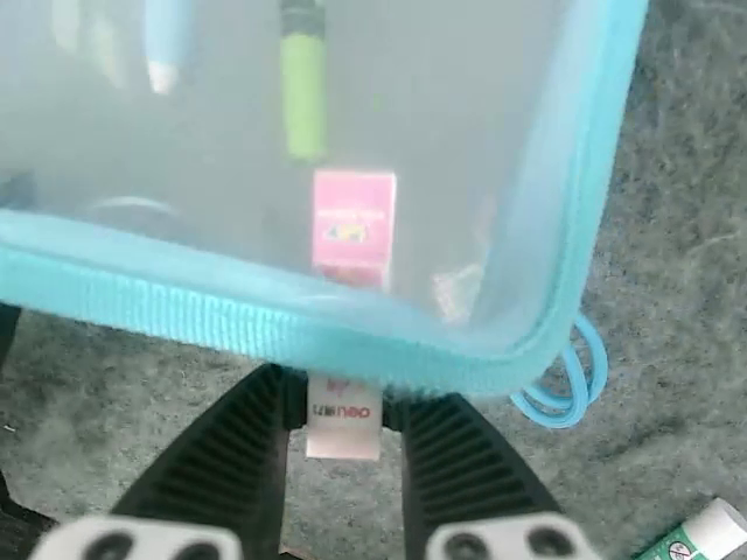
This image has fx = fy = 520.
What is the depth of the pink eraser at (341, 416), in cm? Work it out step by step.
Physical size ≈ 1.7 cm
Endpoints: (307, 415), (382, 419)
Size in the image = √((382 - 307)² + (419 - 415)²) = 75 px
Distance = focal length × physical size / size in the image = 520 × 1.7 / 75 = 11.8 cm
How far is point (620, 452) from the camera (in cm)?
24.0
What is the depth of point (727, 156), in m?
0.188
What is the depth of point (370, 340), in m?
0.104
